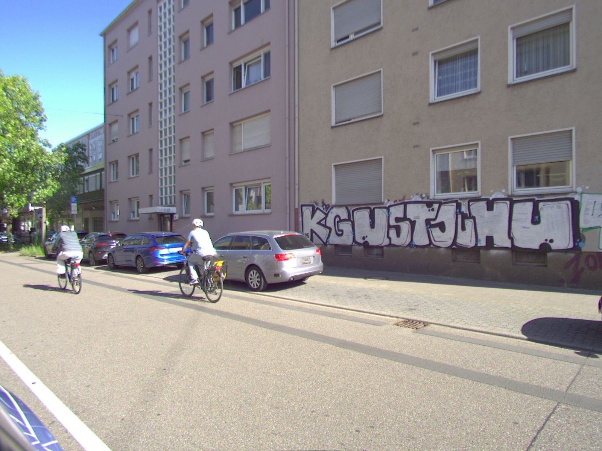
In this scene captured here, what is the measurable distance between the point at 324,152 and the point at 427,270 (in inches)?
216

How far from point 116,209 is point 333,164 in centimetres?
2040

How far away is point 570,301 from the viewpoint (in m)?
6.99

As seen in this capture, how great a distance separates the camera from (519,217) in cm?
910

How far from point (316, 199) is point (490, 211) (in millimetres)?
6094

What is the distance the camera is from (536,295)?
25.0 feet

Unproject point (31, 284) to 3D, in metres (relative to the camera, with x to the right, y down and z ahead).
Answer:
(-8.14, 1.74, 11.73)

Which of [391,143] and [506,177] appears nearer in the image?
[506,177]

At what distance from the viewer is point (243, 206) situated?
1710 cm

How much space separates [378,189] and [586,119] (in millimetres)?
5625

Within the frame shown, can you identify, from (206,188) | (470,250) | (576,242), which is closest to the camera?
(576,242)

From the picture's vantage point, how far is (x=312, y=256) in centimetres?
960

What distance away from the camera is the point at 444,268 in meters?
10.4

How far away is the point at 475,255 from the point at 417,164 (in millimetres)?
3038

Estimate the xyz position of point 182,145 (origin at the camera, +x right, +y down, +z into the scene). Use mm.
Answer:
(-6457, -4264, 20864)

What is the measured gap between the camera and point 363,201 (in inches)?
490

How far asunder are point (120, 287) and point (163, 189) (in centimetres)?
1233

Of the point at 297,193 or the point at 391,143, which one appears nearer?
the point at 391,143

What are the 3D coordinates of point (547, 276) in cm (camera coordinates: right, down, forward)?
(589, 119, 873)

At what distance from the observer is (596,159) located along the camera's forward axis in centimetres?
803

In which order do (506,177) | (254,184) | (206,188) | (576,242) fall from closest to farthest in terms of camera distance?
(576,242) < (506,177) < (254,184) < (206,188)

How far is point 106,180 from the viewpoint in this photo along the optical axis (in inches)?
1338
